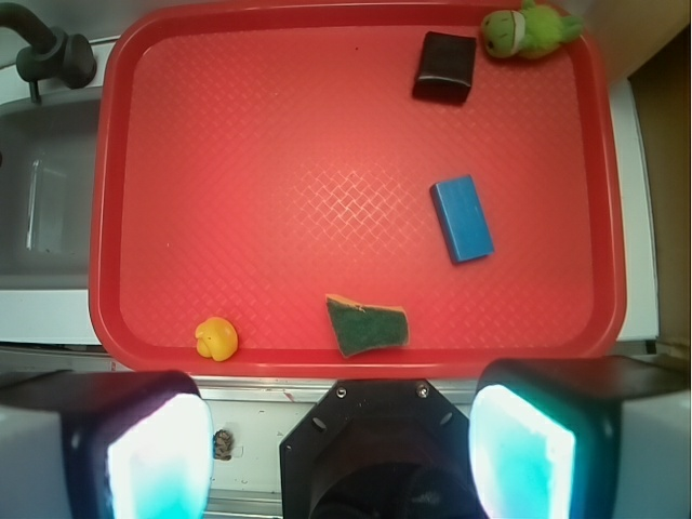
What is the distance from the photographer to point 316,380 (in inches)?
10.91

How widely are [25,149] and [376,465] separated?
1.370 ft

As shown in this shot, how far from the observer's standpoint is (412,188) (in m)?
0.289

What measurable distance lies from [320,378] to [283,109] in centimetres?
22.3

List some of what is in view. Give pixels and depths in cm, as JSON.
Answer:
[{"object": "yellow duck", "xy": [216, 338], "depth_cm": 26.1}, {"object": "red tray", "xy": [606, 216], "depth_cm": 26.8}, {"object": "black block", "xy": [444, 67], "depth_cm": 27.6}, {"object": "green plush toy", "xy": [527, 30], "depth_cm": 27.1}, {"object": "grey faucet", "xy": [49, 49], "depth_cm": 28.7}, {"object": "yellow sponge", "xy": [369, 324], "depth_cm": 25.5}]

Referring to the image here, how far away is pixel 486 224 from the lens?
0.269 m

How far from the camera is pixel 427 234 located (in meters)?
0.285

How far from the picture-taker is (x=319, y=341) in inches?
11.18

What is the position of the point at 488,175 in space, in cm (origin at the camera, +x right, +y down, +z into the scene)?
(13.0, -7.2, 28.6)

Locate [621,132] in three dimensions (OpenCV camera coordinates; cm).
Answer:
(25.6, -11.6, 28.9)

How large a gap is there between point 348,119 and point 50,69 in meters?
0.277

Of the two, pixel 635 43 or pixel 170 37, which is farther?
pixel 170 37

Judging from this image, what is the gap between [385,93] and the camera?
29.6 cm

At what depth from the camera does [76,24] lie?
0.309 meters

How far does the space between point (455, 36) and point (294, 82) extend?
0.454 ft

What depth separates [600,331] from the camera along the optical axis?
0.261 metres

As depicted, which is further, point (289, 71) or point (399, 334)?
point (289, 71)
